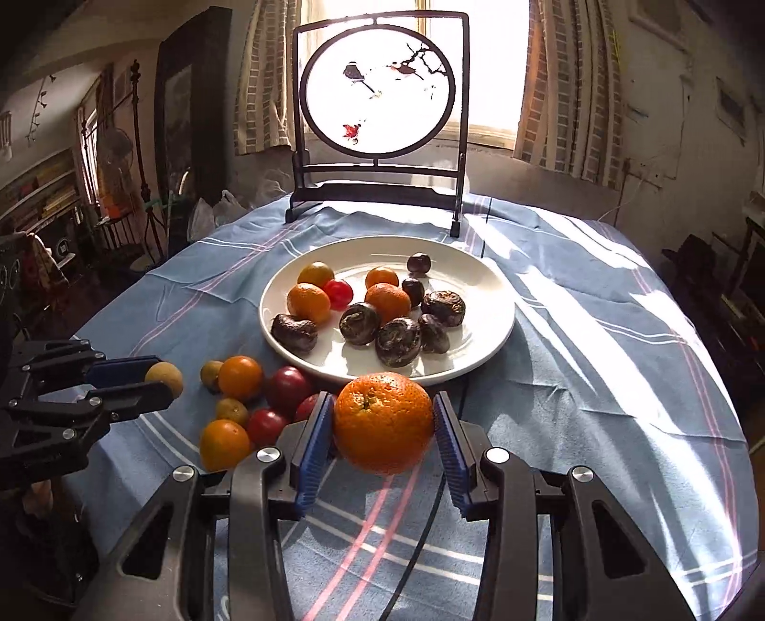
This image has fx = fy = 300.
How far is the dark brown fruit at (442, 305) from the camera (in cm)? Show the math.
Actual span ≈ 4.3 cm
Endpoints: (425, 295), (463, 317)
Span in pixels = √((463 − 425)² + (317 − 295)²) = 44 px
Depth = focal length × actual span ÷ span in pixels = 300 × 4.3 ÷ 44 = 29.3 cm
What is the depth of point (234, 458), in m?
0.16
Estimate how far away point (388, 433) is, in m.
0.10
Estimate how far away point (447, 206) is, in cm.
54.3
